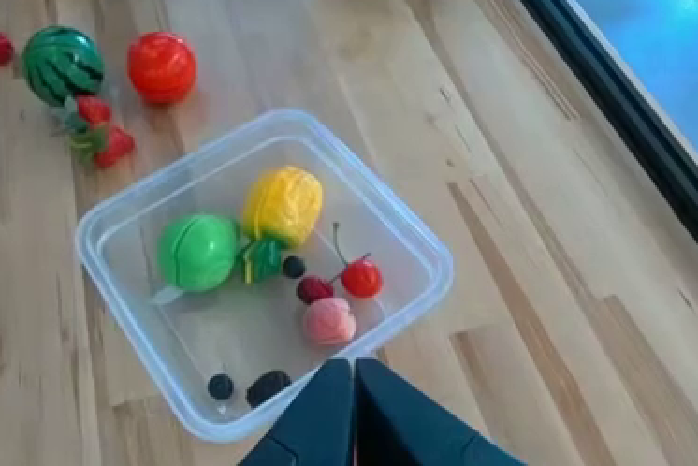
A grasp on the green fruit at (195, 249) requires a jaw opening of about 5.3 cm.
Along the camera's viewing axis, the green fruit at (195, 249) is 38.2 cm out.
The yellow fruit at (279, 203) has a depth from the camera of 39.1 cm.
